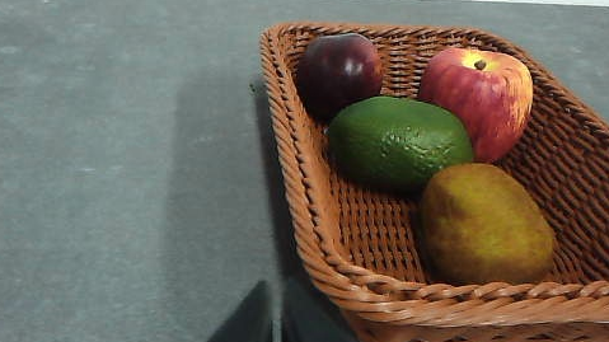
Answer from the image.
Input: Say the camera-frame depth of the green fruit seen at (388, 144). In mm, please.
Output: ~326 mm
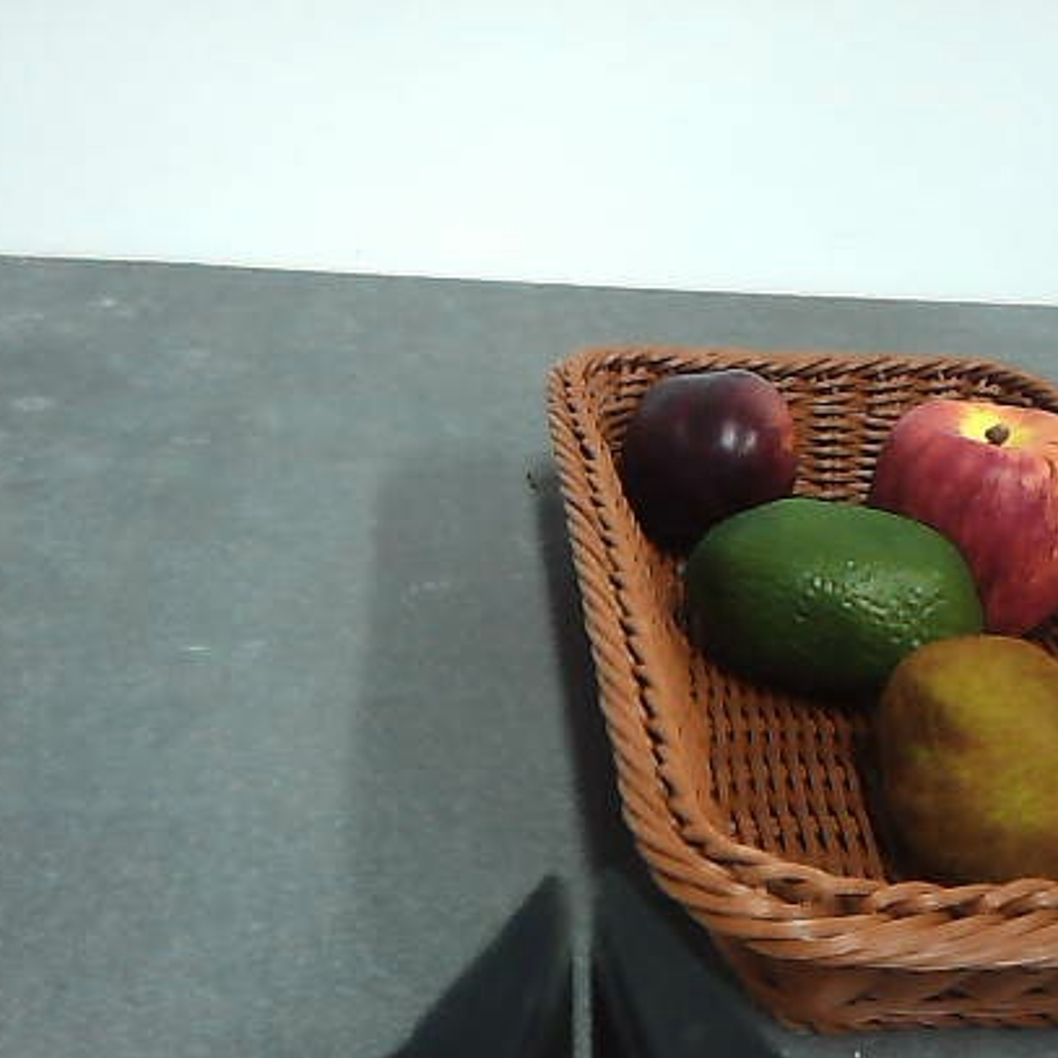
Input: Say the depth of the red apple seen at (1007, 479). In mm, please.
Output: ~348 mm
